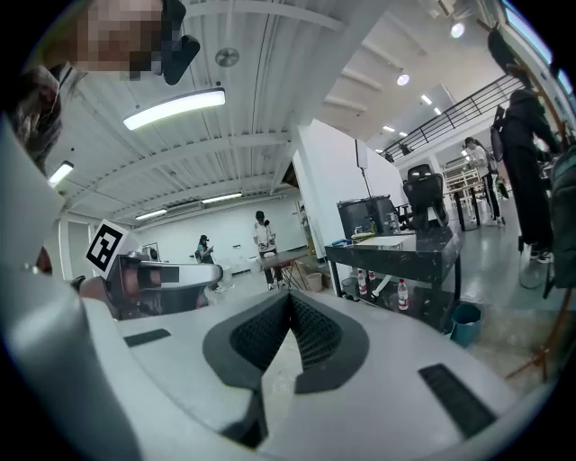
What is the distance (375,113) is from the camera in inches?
163.69

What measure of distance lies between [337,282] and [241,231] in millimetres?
4191

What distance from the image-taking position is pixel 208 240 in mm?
3685

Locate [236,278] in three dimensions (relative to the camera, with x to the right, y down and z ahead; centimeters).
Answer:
(-183.3, 180.7, 424.4)

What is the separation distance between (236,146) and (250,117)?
549 mm

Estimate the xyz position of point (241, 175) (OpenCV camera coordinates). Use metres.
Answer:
(-1.369, -1.412, 3.566)

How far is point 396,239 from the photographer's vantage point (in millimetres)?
829

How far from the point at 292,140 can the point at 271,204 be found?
3183 mm

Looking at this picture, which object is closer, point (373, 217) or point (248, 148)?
point (373, 217)

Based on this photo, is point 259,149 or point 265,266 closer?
point 265,266

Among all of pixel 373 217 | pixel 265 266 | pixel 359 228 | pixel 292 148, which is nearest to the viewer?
pixel 359 228

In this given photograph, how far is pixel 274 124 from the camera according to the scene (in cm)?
204.7

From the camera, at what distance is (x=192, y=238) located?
13.797 feet

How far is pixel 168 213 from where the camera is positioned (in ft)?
12.351

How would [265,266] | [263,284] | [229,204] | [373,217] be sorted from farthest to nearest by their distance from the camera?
[229,204] > [263,284] > [373,217] > [265,266]

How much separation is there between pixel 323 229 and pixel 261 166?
8.297 feet

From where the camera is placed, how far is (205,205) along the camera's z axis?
4325 millimetres

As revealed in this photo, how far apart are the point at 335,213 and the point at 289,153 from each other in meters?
1.722

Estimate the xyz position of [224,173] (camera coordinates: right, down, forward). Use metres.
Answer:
(-1.697, -1.342, 3.178)

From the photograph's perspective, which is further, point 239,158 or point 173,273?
point 239,158

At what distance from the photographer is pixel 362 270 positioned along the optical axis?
113.3 cm

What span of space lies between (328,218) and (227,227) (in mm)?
3965

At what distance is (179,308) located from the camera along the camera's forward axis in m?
0.128
